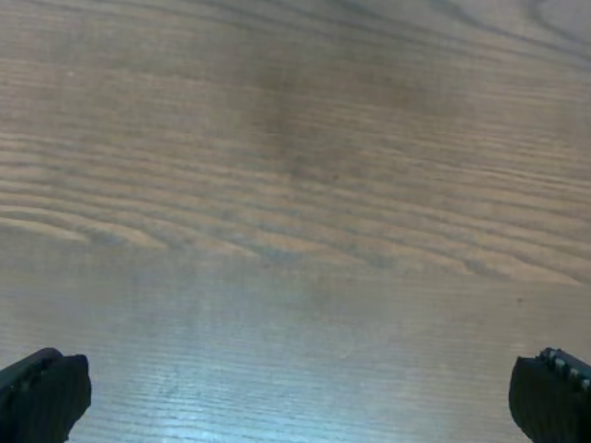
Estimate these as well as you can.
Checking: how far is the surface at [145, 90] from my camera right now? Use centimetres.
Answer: 39.3 centimetres
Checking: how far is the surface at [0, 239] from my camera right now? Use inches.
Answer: 14.6 inches
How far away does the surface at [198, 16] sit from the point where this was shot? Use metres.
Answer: 0.403 metres
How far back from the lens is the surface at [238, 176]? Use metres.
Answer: 0.388 metres
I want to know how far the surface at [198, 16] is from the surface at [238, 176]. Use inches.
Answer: 5.7 inches
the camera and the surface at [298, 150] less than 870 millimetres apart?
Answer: Yes
